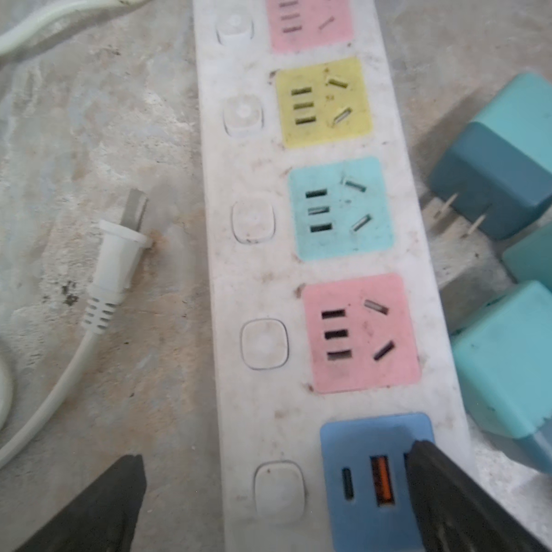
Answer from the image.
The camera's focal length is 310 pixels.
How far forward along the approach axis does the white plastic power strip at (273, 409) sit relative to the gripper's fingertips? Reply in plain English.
The remaining forward travel before the fingers are even with the white plastic power strip at (273, 409) is 0.010 m.

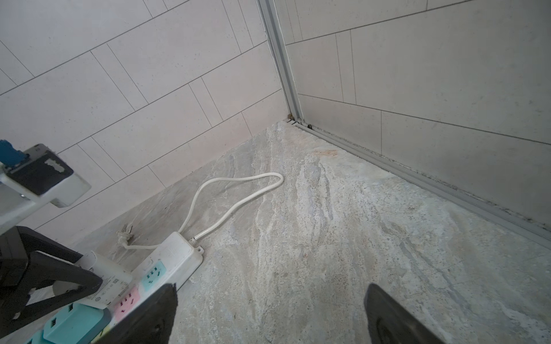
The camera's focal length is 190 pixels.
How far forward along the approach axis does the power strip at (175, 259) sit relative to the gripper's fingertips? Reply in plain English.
The remaining forward travel before the fingers are even with the power strip at (175, 259) is 0.151 m.

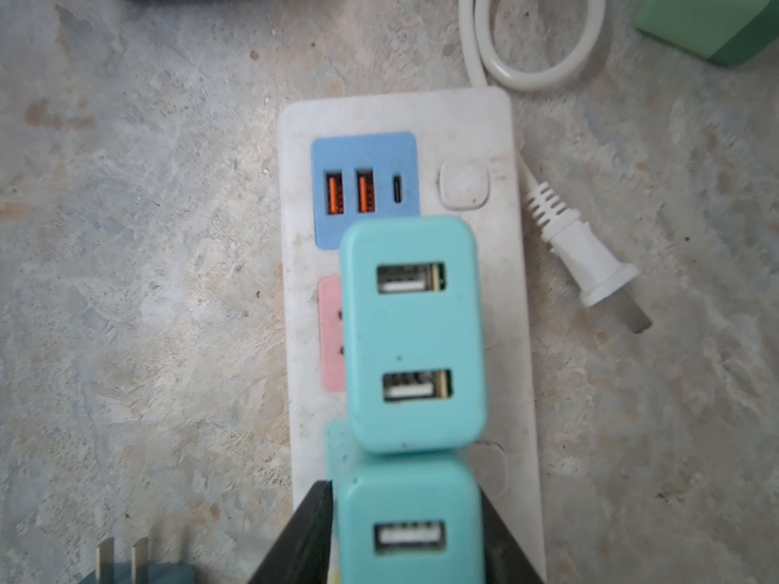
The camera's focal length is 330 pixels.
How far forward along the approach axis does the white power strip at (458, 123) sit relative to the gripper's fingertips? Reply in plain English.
The remaining forward travel before the fingers are even with the white power strip at (458, 123) is 0.073 m.

